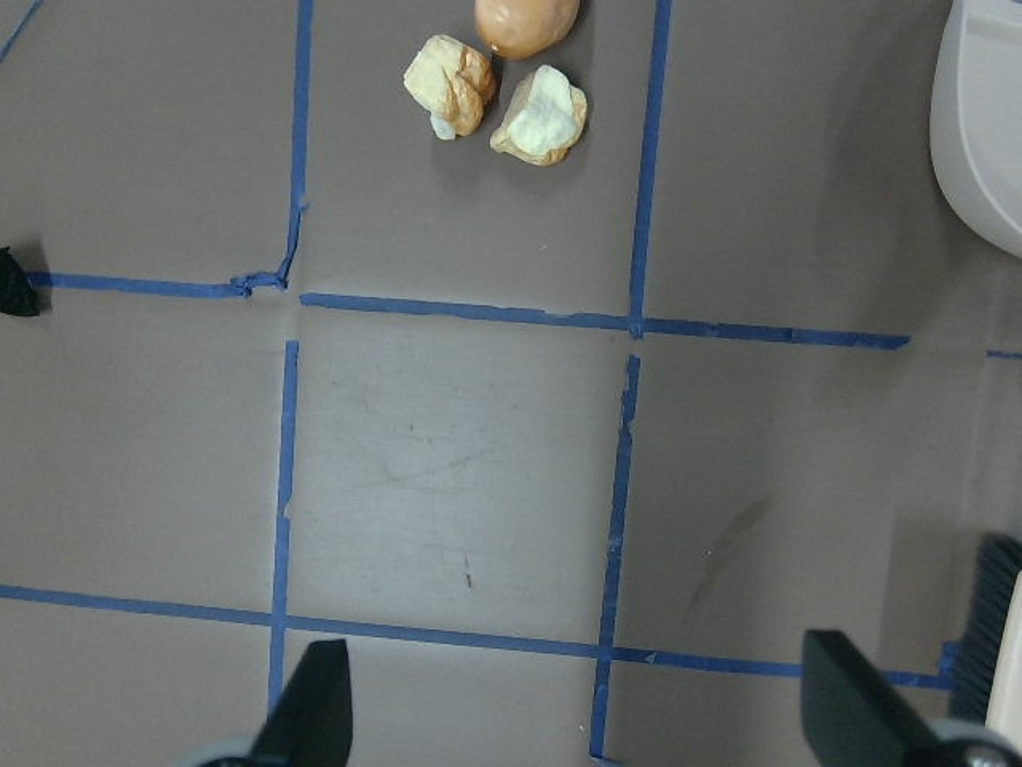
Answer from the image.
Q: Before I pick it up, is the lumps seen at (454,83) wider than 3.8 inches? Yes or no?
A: no
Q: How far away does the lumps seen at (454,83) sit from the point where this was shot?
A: It's 461 millimeters away.
